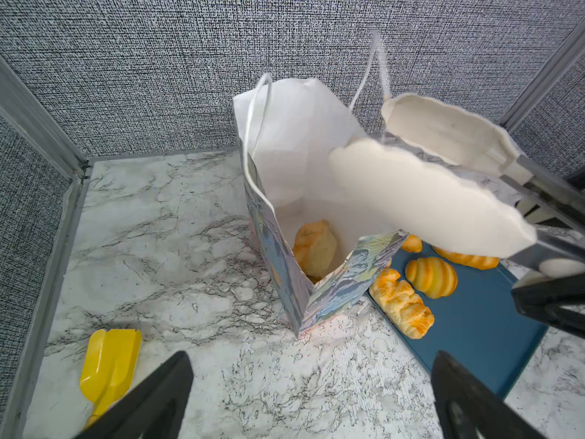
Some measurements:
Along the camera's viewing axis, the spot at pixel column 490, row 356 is 39 centimeters out.
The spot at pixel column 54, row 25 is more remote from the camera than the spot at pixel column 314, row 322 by 7 centimeters.
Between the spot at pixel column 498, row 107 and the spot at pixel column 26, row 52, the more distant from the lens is the spot at pixel column 498, row 107.
